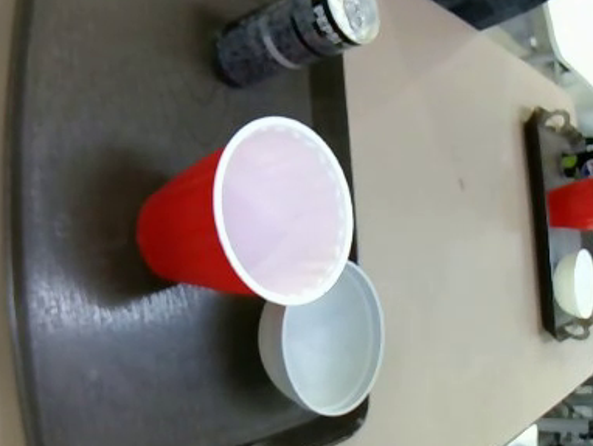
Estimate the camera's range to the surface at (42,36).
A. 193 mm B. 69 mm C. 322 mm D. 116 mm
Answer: C
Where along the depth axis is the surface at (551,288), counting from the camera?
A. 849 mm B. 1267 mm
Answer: A
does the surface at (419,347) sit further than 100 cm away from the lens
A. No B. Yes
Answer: A
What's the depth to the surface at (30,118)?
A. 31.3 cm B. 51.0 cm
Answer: A
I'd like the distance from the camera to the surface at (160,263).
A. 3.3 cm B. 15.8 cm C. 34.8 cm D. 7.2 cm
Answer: C
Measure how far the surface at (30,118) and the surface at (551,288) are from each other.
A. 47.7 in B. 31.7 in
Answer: B
